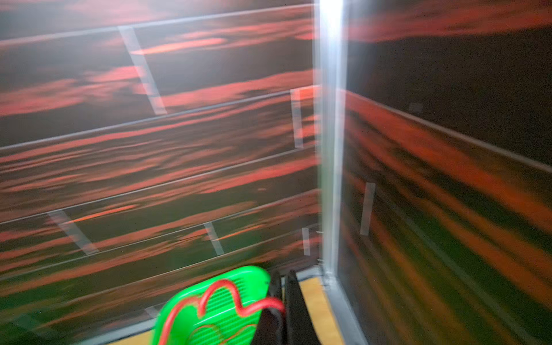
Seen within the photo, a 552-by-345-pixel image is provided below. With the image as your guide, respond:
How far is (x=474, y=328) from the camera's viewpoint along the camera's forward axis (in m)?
0.175

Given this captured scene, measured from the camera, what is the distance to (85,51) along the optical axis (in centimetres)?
25.4

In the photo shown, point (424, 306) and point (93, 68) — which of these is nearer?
point (424, 306)

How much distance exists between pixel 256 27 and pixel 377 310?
0.505m

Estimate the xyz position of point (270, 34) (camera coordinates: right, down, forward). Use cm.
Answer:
(-1.8, -19.8, 30.1)

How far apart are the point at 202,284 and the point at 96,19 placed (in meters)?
0.515

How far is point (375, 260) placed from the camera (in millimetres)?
329

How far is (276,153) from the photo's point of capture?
396mm

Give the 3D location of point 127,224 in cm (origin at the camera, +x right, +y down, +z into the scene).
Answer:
(-30.6, 10.1, 38.1)

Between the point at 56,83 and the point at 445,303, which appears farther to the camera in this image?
the point at 56,83

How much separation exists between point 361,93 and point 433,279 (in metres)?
0.229

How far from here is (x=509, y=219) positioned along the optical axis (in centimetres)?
13.3

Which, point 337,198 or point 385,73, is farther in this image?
point 337,198

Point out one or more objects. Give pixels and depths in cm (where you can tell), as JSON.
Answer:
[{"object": "thin red wire", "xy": [222, 282]}, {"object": "green plastic basket", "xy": [252, 278], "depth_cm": 50.0}, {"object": "dark red-streaked wooden wall", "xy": [150, 134], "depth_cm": 31.8}]

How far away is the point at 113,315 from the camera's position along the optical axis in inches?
19.51

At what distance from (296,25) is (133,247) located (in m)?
0.511

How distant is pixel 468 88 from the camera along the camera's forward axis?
141mm

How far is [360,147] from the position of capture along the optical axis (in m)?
0.304
